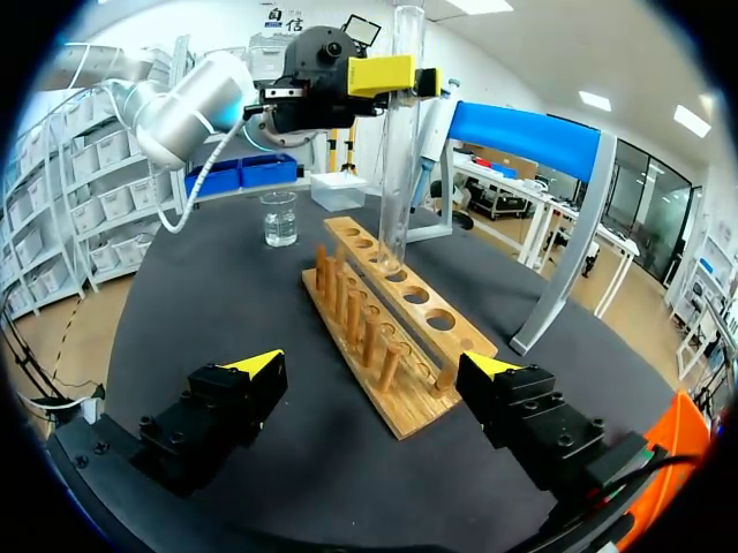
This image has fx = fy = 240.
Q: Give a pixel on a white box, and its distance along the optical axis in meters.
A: (337, 188), 0.527 metres
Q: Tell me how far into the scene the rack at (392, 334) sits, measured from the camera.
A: 0.241 metres
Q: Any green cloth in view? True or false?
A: false
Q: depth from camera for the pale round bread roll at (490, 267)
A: I don't see the pale round bread roll anywhere in the frame.
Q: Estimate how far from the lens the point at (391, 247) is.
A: 0.186 metres
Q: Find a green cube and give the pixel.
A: The camera can't see the green cube from here.
